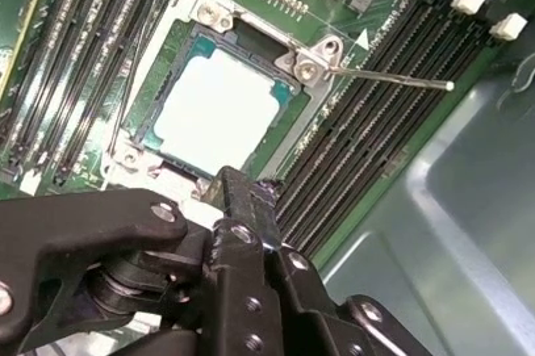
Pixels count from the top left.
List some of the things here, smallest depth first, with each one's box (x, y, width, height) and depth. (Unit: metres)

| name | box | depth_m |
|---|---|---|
| white plastic connector | [490, 13, 38, 29] | 0.191 |
| black memory slot | [277, 0, 153, 218] | 0.211 |
| black memory slot | [279, 12, 167, 219] | 0.224 |
| black memory slot | [291, 28, 193, 219] | 0.224 |

